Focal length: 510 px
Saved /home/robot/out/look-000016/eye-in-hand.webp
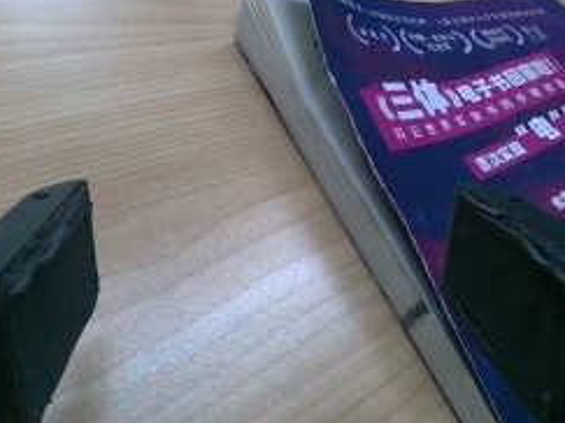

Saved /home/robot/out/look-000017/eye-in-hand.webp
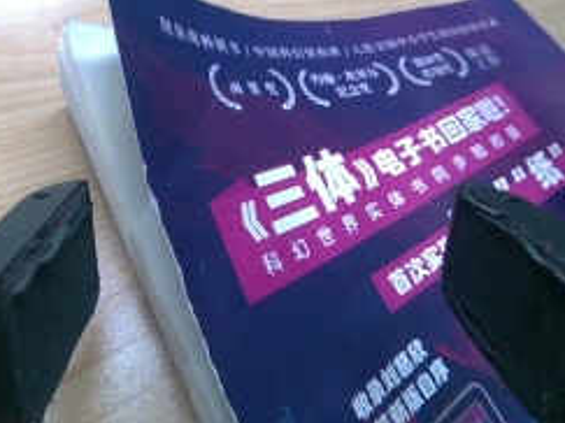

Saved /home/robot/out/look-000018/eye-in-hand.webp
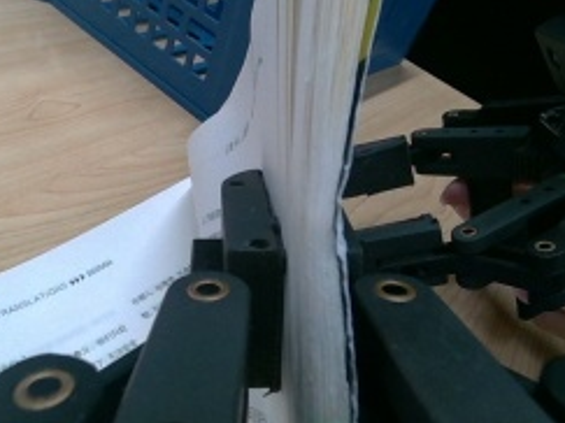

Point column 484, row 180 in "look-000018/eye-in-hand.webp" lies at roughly 9.1 inches from the camera.
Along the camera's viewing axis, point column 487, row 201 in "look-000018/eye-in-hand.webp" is 9.3 inches out.
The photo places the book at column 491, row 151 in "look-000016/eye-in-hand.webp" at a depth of 7.4 inches.
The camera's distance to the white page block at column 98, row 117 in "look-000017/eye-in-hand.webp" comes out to 4.5 inches.
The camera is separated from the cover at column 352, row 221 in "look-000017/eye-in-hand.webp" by 5.3 inches.
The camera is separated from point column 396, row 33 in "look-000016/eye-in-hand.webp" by 8.3 inches.
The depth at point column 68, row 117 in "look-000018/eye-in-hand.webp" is 10.5 inches.
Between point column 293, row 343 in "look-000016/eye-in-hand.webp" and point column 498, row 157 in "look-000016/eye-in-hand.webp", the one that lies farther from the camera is point column 498, row 157 in "look-000016/eye-in-hand.webp".
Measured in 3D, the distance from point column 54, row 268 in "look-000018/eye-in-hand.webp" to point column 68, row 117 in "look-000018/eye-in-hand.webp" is 4.1 inches.
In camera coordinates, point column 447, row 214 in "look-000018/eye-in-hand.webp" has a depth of 12.7 inches.
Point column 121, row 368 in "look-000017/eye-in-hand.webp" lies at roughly 4.4 inches from the camera.
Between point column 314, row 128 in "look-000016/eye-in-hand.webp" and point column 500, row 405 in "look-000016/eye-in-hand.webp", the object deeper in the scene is point column 314, row 128 in "look-000016/eye-in-hand.webp".
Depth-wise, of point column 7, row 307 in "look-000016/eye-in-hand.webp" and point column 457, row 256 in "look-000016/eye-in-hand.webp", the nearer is point column 7, row 307 in "look-000016/eye-in-hand.webp".
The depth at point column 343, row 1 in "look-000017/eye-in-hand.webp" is 8.0 inches.
